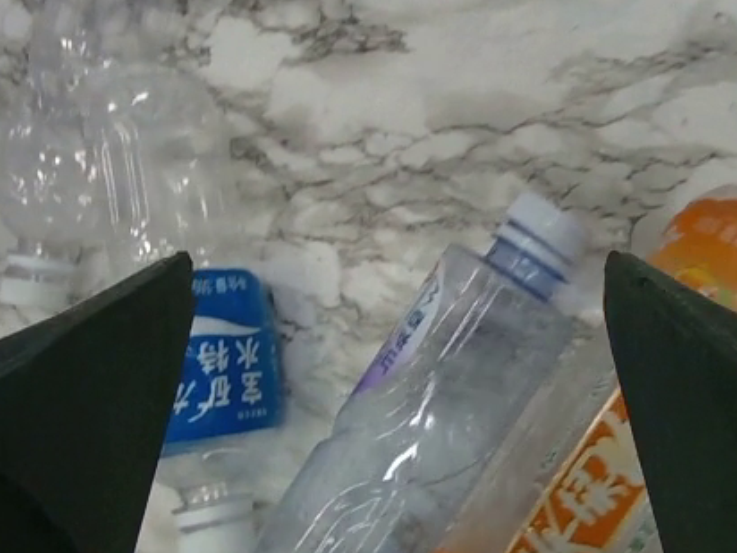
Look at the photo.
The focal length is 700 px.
Toward which side of the frame must the bottle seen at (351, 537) be moved to get to the blue label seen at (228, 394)? Say left or right.
Answer: left
what side of the gripper is the white cap seen at (215, 532) on, horizontally speaking, in this image?
Answer: left
For the white cap seen at (215, 532) to reach the blue label, which vertical direction in the image does it need to move?
Answer: up
gripper goes 80 mm forward, fingertips past the blue label?
Answer: yes
Which way, up or down in the image, would the bottle have to slide to end up at the blue label?
Answer: up
